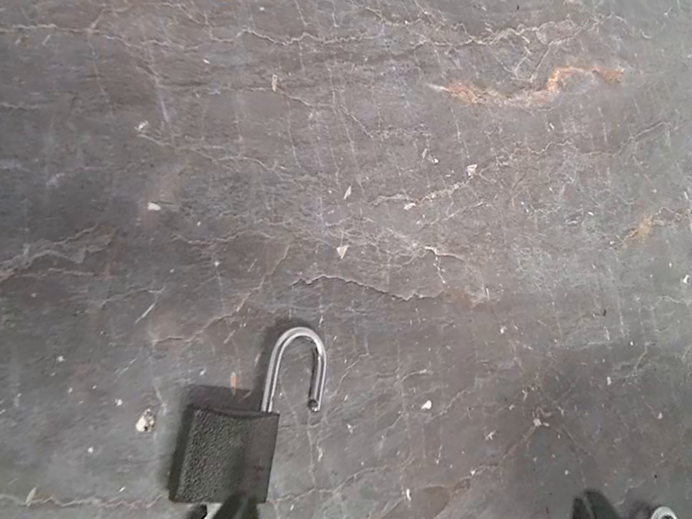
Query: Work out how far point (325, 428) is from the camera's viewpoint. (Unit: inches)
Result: 9.3 in
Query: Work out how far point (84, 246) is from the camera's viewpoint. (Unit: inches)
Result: 8.0 in
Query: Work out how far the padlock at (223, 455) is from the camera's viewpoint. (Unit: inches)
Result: 8.0 in
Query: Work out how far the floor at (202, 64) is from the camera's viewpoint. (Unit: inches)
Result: 8.9 in
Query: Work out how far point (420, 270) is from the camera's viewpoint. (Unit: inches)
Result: 10.6 in
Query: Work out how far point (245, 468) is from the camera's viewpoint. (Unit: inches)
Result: 8.2 in
